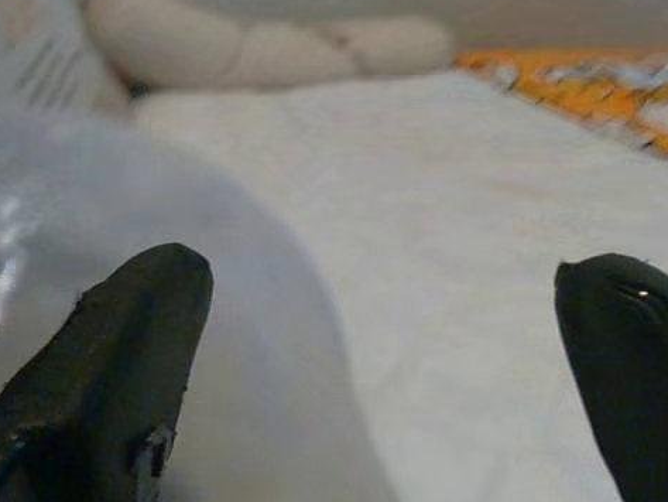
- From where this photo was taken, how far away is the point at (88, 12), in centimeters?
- About 90.1 cm.
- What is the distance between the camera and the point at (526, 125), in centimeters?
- About 89.8 cm.
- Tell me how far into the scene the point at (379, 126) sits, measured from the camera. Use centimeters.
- 87.8 cm or so.
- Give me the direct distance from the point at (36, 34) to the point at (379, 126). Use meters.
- Just about 0.472 m.
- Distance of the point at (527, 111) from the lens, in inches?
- About 37.8 in from the camera.
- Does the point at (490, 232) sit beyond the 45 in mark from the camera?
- No
